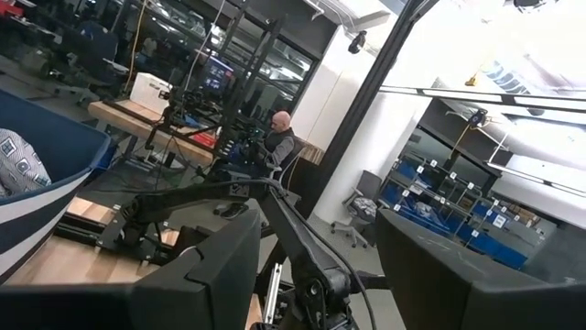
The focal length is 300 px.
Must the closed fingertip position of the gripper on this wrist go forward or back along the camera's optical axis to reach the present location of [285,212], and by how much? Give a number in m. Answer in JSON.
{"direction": "forward", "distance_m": 0.363}

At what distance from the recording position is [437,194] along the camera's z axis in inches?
182.14

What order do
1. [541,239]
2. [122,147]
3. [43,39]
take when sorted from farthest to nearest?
[541,239]
[43,39]
[122,147]

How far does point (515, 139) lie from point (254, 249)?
5442 mm

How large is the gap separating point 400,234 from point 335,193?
4.481 meters

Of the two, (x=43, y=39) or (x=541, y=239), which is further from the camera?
(x=541, y=239)

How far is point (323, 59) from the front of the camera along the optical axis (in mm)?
4307

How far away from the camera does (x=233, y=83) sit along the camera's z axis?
3.075 metres

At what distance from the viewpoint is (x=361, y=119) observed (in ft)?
2.423

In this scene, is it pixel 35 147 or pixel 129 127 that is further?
pixel 129 127

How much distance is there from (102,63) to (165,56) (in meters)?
0.770

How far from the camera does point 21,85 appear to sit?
3395 millimetres

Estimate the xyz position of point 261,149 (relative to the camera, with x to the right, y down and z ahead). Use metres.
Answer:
(-0.243, -0.133, 2.160)

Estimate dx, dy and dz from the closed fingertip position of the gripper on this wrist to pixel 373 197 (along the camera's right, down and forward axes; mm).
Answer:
(1149, 415, 4290)

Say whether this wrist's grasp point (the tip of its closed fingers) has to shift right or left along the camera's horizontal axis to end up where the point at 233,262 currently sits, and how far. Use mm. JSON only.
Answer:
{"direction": "left", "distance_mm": 25}

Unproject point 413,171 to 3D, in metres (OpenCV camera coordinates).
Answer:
(1.862, 0.058, 4.654)

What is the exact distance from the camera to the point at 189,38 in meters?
3.800

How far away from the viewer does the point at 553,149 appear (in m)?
4.009

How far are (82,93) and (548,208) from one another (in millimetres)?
6438

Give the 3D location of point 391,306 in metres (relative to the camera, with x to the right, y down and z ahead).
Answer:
(1.087, 1.556, 3.320)

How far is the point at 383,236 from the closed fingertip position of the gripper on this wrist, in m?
0.023

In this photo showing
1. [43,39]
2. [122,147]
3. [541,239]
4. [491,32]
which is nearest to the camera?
[491,32]

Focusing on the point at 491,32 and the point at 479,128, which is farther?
the point at 479,128

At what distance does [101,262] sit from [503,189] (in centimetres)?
547.0

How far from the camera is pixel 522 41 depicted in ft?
8.001

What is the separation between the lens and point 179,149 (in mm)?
1831

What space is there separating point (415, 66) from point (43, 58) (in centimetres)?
450.2
